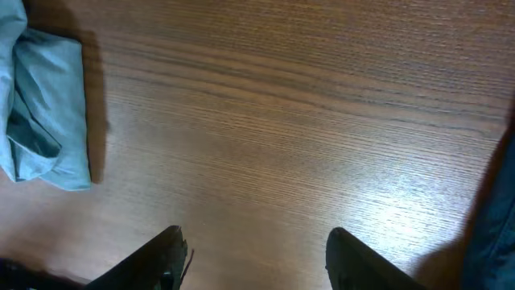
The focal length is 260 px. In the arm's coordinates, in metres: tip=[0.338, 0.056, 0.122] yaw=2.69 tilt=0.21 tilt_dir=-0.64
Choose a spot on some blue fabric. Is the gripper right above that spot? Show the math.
Blue fabric: at (43, 154)
Where the gripper would land: (288, 126)
Gap right in the image ≈ -0.222 m
Gap up in the image ≈ -0.032 m
Image right, in the arm's axes = (cos(yaw), sin(yaw)) = (cos(2.69), sin(2.69)) = (-0.900, 0.436)
Image up, in the arm's axes = (-sin(yaw), cos(yaw)) = (-0.436, -0.900)
Move = gap right · image right + gap up · image up = -0.222 · (-0.900, 0.436) + (-0.032) · (-0.436, -0.900) = (0.214, -0.068) m
New position = tip + move = (0.338, 0.056) + (0.214, -0.068) = (0.552, -0.012) m
Length of the move = √(0.214² + (-0.068)²) = 0.225 m
Lined up (within 0.02 m)? 0.225 ≥ 0.02, so no
